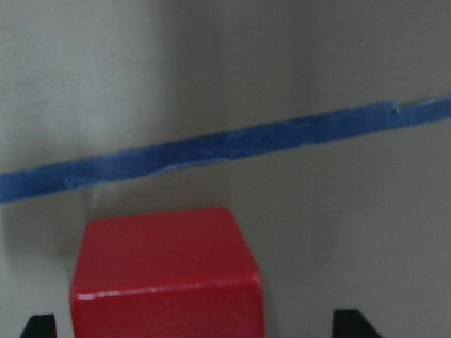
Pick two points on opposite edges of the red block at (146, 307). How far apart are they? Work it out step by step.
True size: about 4.7 cm
Opposite edges: (72, 309), (262, 306)
Apparent size = sqrt((262 - 72)^2 + (309 - 306)^2) = 190 px
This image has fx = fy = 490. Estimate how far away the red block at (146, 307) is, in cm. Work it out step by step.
Depth = focal length * true size / apparent size = 490 * 4.7 / 190 = 12.1 cm
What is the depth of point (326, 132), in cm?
16.3
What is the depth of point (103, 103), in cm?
15.8
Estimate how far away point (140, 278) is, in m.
0.12
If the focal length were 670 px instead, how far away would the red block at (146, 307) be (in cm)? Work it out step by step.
Depth = focal length * true size / apparent size = 670 * 4.7 / 190 = 16.6 cm
